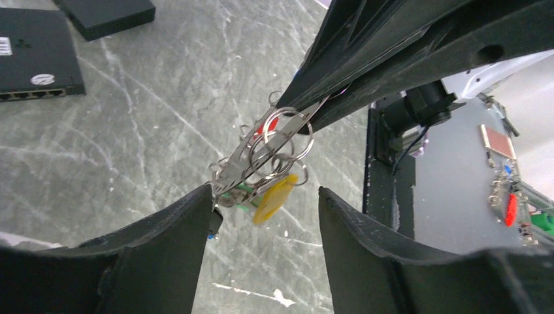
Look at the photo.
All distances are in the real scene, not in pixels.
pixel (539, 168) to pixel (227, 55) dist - 1608 mm
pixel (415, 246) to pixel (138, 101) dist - 372 mm
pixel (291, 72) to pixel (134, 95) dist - 269 mm
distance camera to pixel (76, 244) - 284 mm
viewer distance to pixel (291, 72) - 511 mm
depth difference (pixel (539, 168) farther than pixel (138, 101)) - 965 mm
